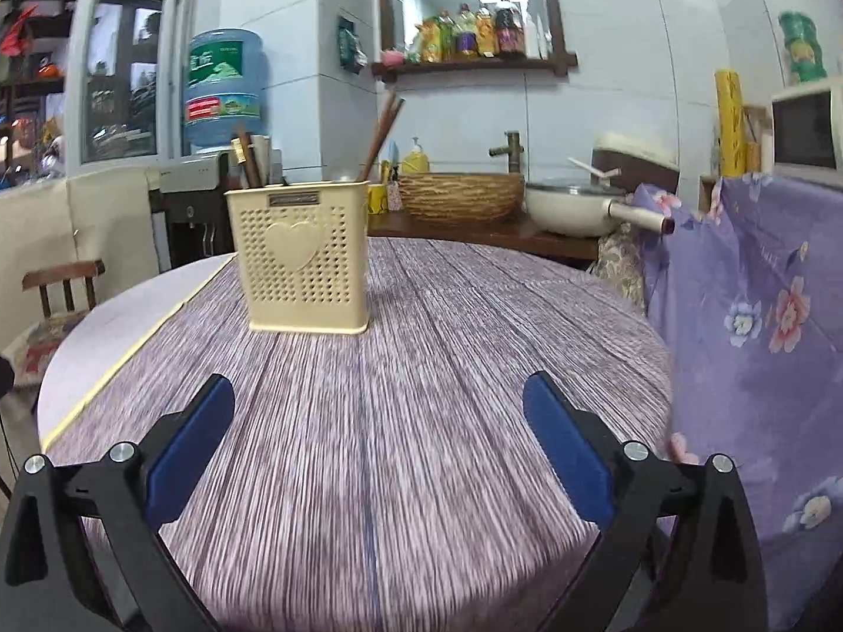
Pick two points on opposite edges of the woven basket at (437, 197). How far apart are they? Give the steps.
Actual size: about 13.2 cm
Edge pixels: (461, 173), (461, 223)
Apparent size = 223 - 173 = 50 px
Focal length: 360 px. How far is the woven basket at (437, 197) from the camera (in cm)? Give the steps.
Distance = focal length * actual size / apparent size = 360 * 13.2 / 50 = 95.0 cm
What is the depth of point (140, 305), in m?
0.458
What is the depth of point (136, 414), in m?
0.227
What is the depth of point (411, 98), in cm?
128.2
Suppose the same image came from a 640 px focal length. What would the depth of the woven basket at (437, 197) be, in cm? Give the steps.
Distance = focal length * actual size / apparent size = 640 * 13.2 / 50 = 169.0 cm
